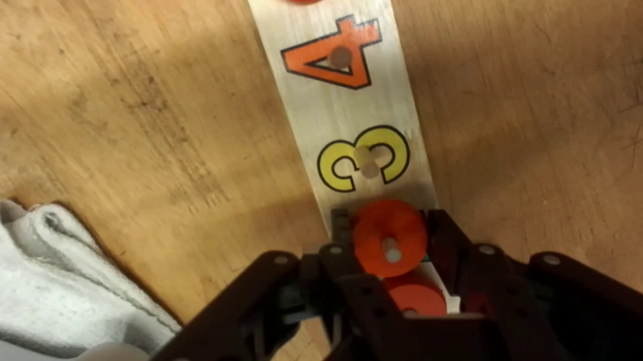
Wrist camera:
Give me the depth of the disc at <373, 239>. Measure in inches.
~6.3 in
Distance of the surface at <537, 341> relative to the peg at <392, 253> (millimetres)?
~82 mm
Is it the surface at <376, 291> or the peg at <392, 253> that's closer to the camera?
The surface at <376, 291>
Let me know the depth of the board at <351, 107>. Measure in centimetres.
~16.6 cm
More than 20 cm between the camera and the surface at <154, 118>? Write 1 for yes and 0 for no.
0
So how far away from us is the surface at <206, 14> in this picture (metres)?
~0.157 m
